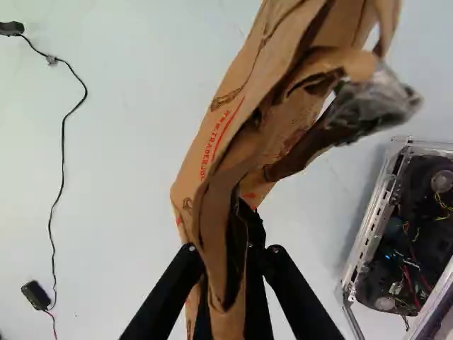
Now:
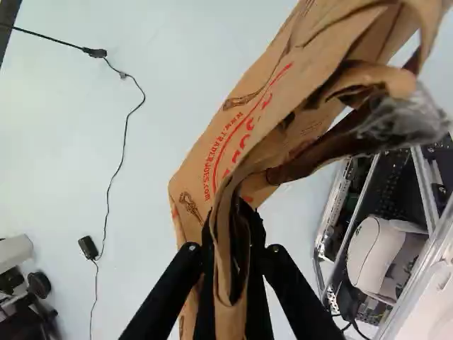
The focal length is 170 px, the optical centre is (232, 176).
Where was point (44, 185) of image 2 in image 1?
out of view
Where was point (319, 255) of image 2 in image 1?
[349, 298]
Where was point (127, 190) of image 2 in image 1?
[76, 223]
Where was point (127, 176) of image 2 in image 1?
[74, 204]
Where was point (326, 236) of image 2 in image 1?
[359, 276]
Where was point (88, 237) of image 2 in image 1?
[35, 283]
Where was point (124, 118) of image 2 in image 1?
[59, 123]
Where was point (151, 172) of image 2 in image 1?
[107, 198]
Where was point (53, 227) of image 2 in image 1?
out of view
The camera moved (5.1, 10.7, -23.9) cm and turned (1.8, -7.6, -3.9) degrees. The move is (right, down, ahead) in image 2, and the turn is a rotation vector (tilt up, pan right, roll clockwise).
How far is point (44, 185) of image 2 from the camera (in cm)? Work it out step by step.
In image 1: out of view, so can't triangulate
Estimated depth ≈ 140.6 cm
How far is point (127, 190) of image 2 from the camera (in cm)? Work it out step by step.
In image 1: (76, 223)
Lens distortion: small
Without the rotation = (76, 223) rotated by (-1.8, 7.6, 3.9) degrees = (110, 215)
Shift in y = 215 - 190 = 25 px
Pixels from centre = 215 - 176 = 39 px
Depth = (focal length · move down - pixels from centre · move ahead) / shift = (170 · 10.7 - 39 · (-23.9)) / 25 = (1819 - (-932.1)) / 25 = 2751.1 / 25 = 110.0 cm
